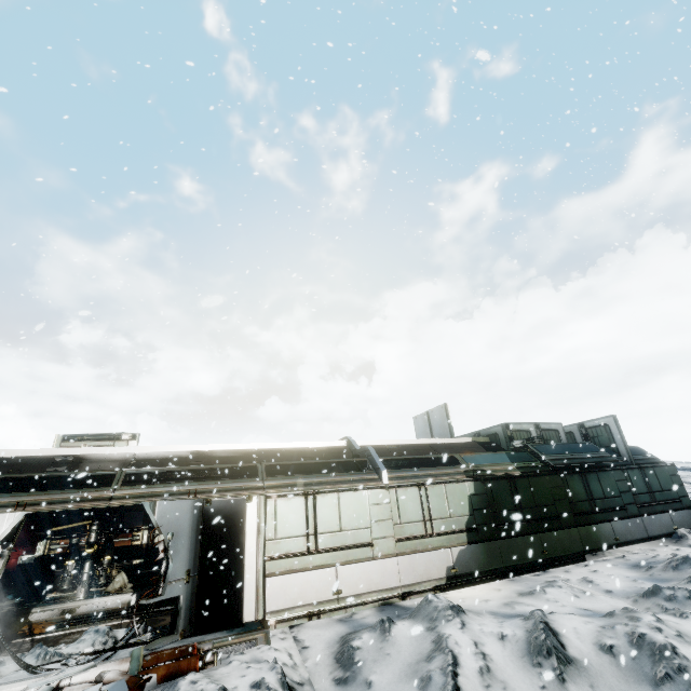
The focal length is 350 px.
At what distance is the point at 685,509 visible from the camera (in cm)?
1451

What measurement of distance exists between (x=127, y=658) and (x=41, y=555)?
406 inches

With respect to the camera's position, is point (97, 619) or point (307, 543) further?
point (97, 619)

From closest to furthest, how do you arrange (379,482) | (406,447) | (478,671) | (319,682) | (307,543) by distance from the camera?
(478,671) → (319,682) → (307,543) → (379,482) → (406,447)

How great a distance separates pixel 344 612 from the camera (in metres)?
8.65

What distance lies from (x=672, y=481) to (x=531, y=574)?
9.43 m

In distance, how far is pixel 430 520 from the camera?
10391 mm

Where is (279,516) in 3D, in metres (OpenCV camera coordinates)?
(-1.73, 4.46, 9.00)

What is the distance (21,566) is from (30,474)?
927 centimetres

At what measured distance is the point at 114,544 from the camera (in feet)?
46.2

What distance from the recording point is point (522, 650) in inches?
242

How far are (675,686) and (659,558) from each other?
25.5ft

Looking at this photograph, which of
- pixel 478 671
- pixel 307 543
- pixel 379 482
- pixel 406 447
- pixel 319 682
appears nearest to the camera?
pixel 478 671

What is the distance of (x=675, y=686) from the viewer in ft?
17.3

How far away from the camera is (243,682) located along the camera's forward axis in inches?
209

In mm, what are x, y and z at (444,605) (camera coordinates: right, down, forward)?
(2090, 5493, 7309)

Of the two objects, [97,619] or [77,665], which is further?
[97,619]

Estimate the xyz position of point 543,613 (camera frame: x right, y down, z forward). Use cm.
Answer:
(402, 545, 702)

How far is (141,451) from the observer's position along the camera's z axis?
11.2 metres

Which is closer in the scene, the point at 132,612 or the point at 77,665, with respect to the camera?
the point at 77,665

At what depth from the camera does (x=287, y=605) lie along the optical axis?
8289mm

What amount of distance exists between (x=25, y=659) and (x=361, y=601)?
6.99 metres

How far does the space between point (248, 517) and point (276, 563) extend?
128 cm
